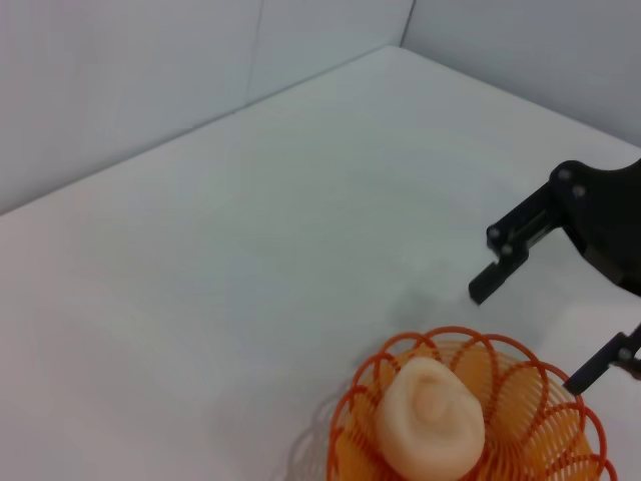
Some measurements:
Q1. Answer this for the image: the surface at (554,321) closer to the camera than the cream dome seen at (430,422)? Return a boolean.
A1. False

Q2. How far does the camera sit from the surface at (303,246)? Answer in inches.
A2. 18.4 in

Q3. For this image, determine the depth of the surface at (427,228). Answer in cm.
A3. 52.5 cm

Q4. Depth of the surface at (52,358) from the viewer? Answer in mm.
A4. 336 mm

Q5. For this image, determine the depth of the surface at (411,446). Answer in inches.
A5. 11.3 in

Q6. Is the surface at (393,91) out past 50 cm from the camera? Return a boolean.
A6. True

